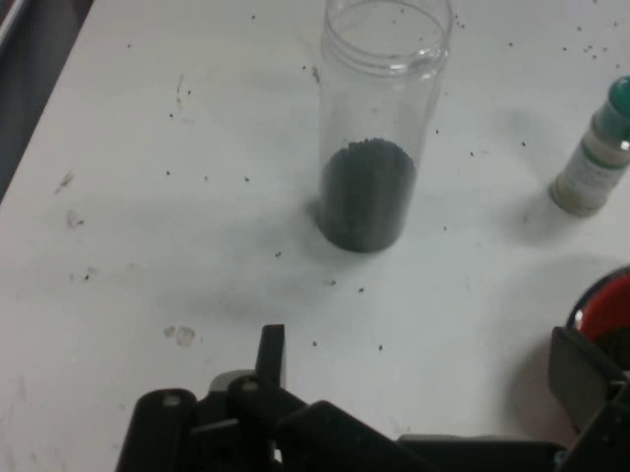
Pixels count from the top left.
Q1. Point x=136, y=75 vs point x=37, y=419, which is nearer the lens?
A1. point x=37, y=419

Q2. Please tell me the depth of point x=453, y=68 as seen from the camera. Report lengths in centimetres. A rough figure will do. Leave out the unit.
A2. 52

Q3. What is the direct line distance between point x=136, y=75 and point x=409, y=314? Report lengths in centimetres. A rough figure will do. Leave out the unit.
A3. 31

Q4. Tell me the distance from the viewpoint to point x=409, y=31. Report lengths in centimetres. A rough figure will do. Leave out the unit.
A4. 29

